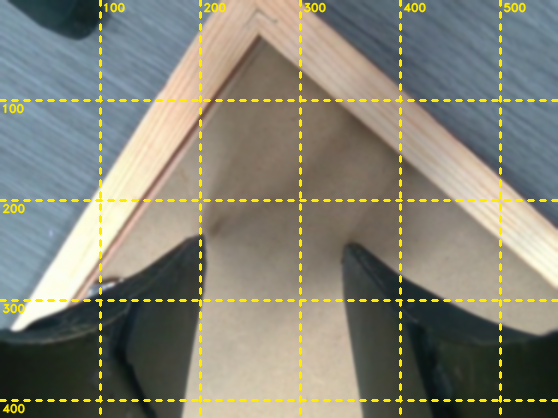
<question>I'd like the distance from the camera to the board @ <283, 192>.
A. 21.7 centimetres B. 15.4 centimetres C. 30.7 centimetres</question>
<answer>B</answer>
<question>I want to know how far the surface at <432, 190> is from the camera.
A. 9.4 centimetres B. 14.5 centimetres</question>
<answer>B</answer>
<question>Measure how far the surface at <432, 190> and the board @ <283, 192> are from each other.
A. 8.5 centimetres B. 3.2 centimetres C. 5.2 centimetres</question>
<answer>C</answer>
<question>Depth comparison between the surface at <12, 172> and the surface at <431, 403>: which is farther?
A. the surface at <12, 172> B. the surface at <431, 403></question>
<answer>A</answer>
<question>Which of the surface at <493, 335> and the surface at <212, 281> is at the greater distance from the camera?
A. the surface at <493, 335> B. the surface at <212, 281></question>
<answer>B</answer>
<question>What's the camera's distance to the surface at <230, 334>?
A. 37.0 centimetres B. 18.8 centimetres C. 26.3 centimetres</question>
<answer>B</answer>
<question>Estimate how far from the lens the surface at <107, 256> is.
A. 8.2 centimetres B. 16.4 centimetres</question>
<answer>B</answer>
